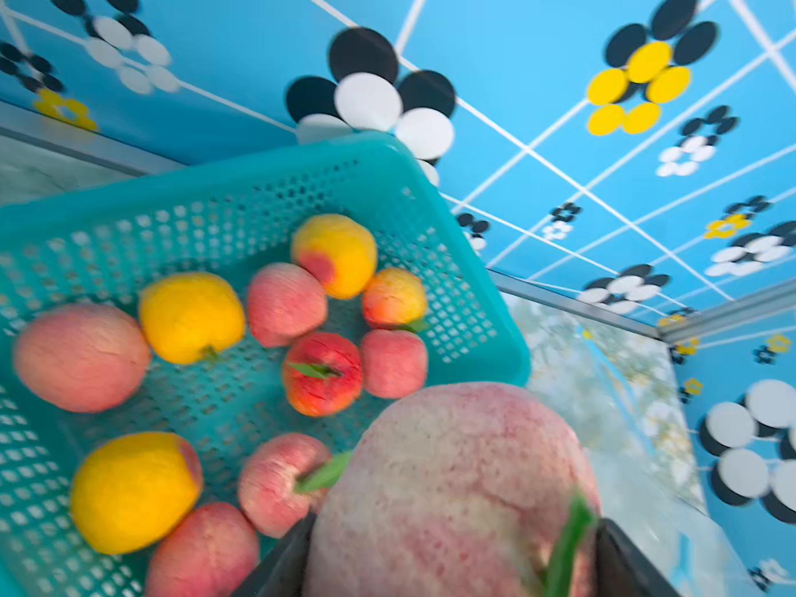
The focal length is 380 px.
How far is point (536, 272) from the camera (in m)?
0.57
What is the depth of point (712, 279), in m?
0.64
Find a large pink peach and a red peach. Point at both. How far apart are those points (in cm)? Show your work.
Large pink peach: pixel (81, 355), depth ≈ 23.2 cm
Red peach: pixel (287, 298), depth ≈ 31.2 cm
Gap across the image ≈ 9.9 cm
Depth gap = 31.2 − 23.2 = 8.0 cm
Total distance = √(gap across the image² + depth gap²) = √(9.9² + 8.0²) = 12.7 cm
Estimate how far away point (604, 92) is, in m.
0.33
